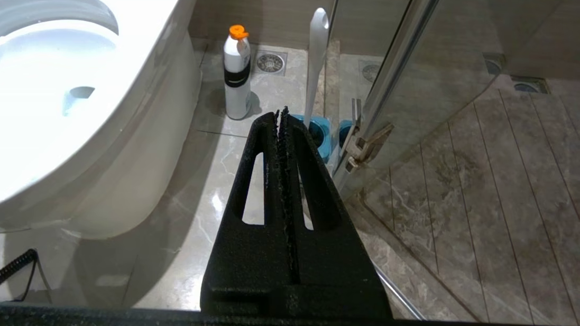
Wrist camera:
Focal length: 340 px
[request] Which fits the blank to make this false, closer to or farther from: 'the white bottle at 238,74 is ___ the camera than the brush at 316,56'?
[reply] closer to
[request] Suppose you list the objects from nearest to farthest relative to the camera. Is the brush at 316,56 listed earlier than the white bottle at 238,74?
[reply] yes
